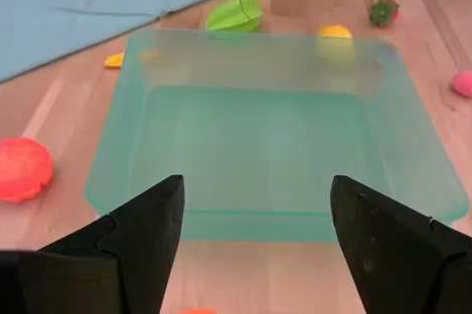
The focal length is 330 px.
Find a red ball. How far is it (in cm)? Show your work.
Position in the image: (16, 162)
Endpoints: (15, 138), (15, 201)
Size in pixels = 201 - 138 = 63 px
Physical size ≈ 4.9 cm
Distance = focal length · physical size / size in pixels = 330 · 4.9 / 63 = 25.7 cm
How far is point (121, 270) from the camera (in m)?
0.061
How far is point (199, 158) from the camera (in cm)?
29.9
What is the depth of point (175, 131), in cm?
31.7
